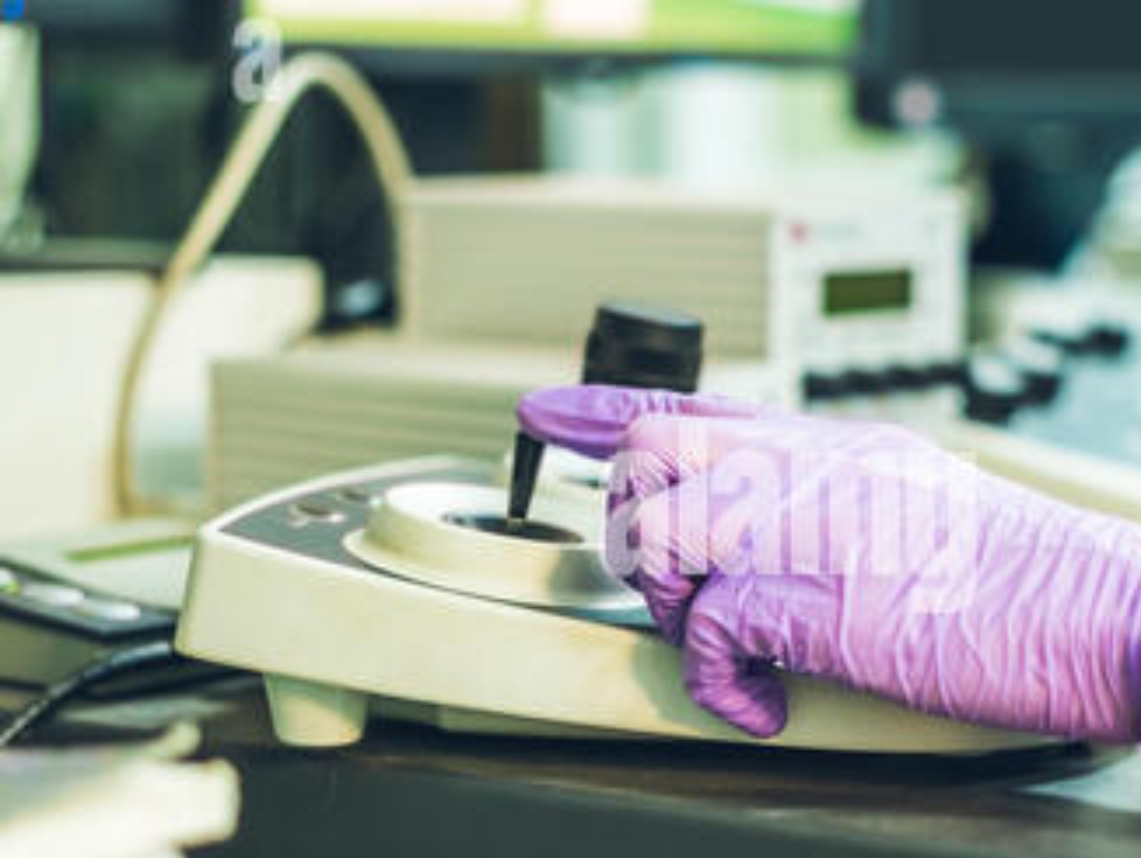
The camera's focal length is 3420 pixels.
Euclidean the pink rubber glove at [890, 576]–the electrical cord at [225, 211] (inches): 15.1
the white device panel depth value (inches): 31.5
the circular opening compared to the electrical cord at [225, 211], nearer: circular opening
